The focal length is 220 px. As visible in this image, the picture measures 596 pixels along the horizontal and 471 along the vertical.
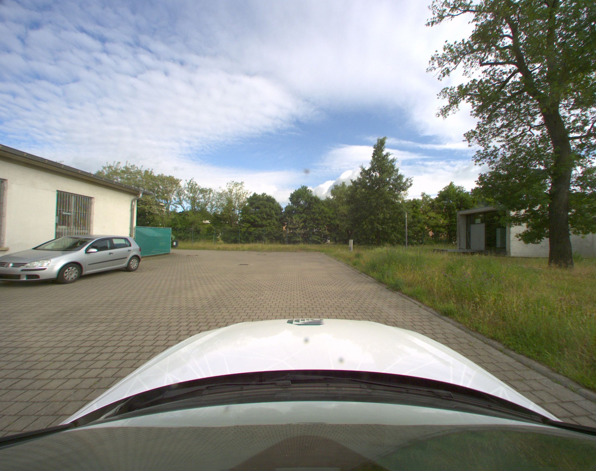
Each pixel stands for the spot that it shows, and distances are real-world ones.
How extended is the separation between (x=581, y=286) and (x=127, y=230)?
18613mm

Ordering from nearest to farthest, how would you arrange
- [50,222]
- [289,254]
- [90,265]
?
[90,265] → [50,222] → [289,254]

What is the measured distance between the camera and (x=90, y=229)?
1060 cm

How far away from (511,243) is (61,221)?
2863 cm

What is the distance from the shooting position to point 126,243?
9.32 m

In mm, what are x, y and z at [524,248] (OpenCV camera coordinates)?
(18171, 1176, 18248)

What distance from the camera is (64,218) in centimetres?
943

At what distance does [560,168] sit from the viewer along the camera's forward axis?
31.7ft

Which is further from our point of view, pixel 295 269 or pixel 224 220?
pixel 224 220

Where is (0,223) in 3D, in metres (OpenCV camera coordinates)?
(-10.00, -0.35, 7.40)

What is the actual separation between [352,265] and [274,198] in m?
34.1

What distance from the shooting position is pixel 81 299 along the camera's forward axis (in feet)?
17.1

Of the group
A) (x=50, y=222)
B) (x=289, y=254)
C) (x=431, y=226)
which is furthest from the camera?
(x=431, y=226)

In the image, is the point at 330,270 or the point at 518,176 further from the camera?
the point at 518,176

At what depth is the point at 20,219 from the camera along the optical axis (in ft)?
25.6

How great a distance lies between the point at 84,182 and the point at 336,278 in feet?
39.3

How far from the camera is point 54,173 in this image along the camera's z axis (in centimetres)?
896

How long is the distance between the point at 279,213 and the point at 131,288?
3620cm

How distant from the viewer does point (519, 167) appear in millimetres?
11337

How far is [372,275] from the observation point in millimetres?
8253

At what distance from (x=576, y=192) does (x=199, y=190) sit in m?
46.0

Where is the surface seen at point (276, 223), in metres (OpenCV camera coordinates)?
(-4.68, -2.02, 41.41)

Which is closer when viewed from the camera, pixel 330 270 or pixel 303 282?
pixel 303 282
